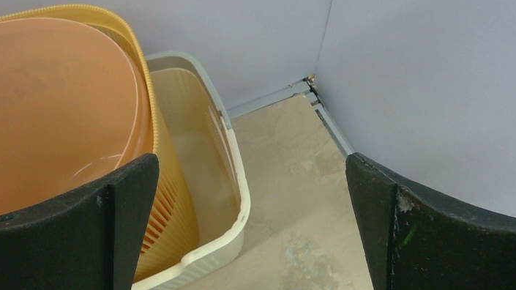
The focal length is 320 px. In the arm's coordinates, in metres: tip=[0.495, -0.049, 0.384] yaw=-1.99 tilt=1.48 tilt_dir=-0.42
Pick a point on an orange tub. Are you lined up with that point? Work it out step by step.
Orange tub: pixel (33, 113)
Spot straight below the gripper: (263, 277)
Gap right in the picture ≈ -0.270 m
Gap up in the picture ≈ 0.149 m
Picture right, in the arm's axes = (cos(yaw), sin(yaw)) = (cos(-1.99), sin(-1.99)) = (-0.407, -0.913)
Picture up, in the arm's axes = (-sin(yaw), cos(yaw)) = (0.913, -0.407)
Move = gap right × picture right + gap up × picture up = -0.270 × (-0.407, -0.913) + 0.149 × (0.913, -0.407) = (0.246, 0.186) m
New position = tip + move = (0.495, -0.049) + (0.246, 0.186) = (0.741, 0.137) m
Distance to move = √(0.246² + 0.186²) = 0.308 m
Lined up (within 0.02 m)? 0.308 ≥ 0.02, so no
